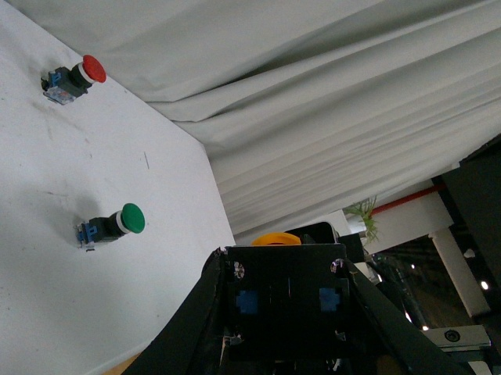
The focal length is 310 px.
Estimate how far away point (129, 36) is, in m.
0.50
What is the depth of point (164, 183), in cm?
64.0
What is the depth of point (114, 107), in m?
0.56
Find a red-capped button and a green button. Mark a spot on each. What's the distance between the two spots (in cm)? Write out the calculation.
Red-capped button: pixel (92, 66), depth ~ 40.8 cm
Green button: pixel (133, 218), depth ~ 37.1 cm
Offset across the image ~ 20.9 cm
Depth offset = 40.8 - 37.1 = 3.7 cm
Distance = sqrt(offset across the image**2 + depth offset**2) = sqrt(20.9**2 + 3.7**2) = 21.2 cm
